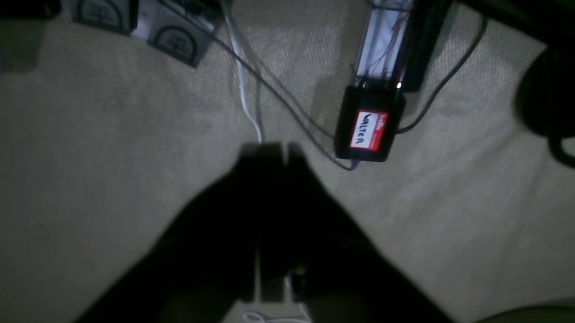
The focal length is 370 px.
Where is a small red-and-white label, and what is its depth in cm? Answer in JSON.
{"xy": [372, 118], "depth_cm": 63.8}
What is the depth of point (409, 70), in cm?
59.9
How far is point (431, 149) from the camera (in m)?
0.734
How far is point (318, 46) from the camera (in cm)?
62.1
